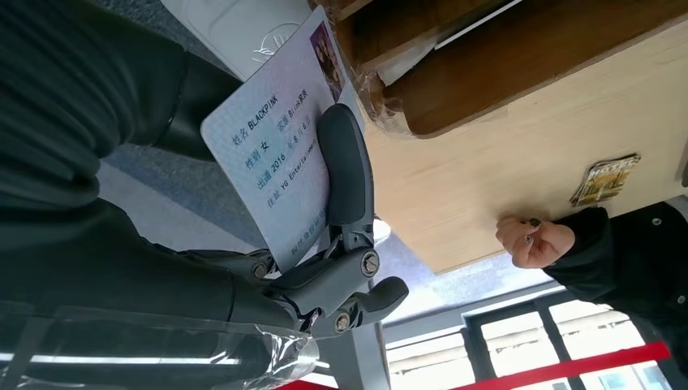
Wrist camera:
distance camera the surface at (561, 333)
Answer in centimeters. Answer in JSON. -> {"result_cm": 301.1}
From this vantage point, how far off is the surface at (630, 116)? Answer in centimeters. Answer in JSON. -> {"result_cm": 35.9}
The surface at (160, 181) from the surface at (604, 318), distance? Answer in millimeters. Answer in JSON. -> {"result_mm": 3489}
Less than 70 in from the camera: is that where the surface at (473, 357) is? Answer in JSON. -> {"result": false}
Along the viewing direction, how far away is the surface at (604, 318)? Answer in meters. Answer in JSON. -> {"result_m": 2.927}
